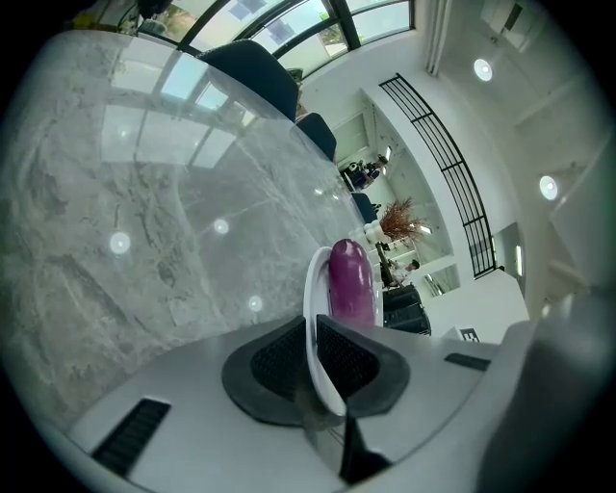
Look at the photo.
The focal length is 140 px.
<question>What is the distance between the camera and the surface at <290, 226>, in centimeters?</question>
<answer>17.1</answer>
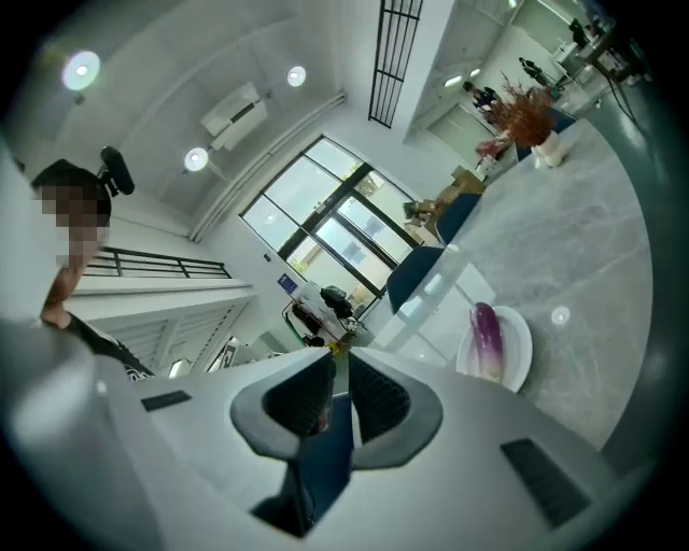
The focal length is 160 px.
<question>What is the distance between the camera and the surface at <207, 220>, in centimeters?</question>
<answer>354.9</answer>
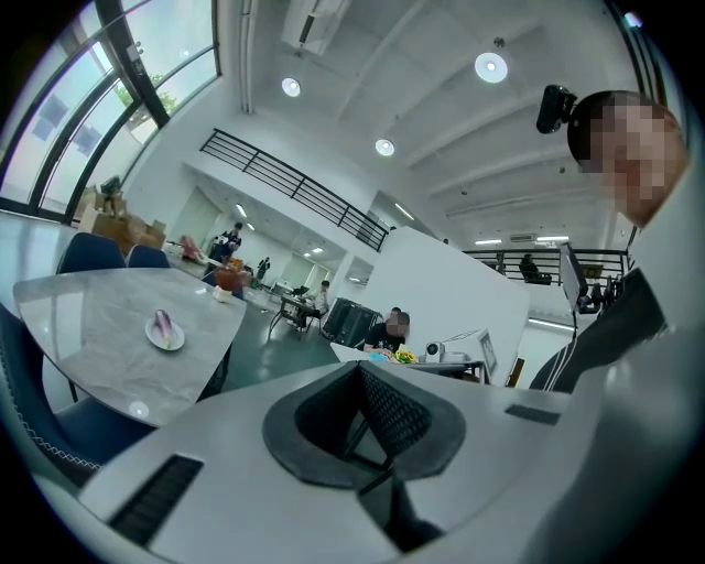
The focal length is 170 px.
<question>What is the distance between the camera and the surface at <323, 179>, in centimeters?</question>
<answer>452.0</answer>
